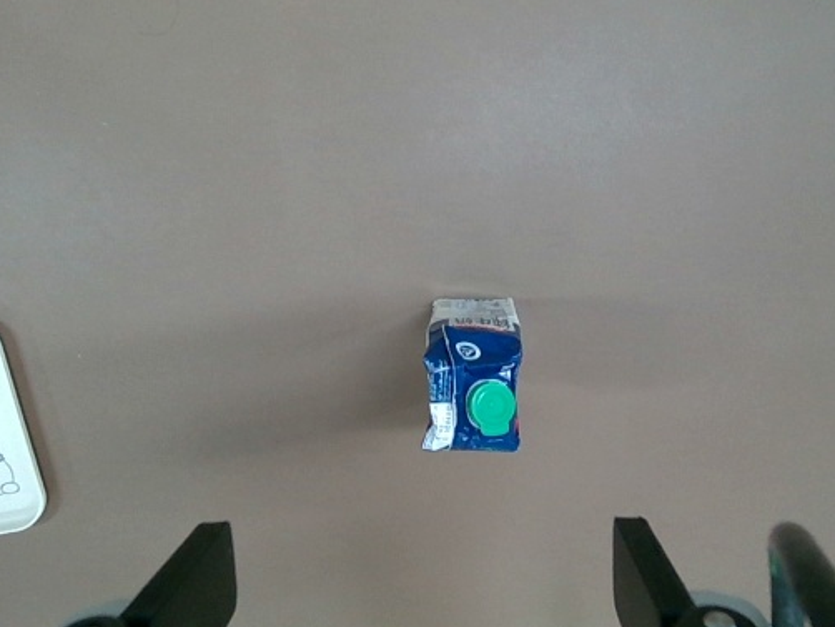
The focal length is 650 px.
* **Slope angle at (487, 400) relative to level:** 18 deg
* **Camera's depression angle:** 79 deg
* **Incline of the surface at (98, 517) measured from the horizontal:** 0 deg
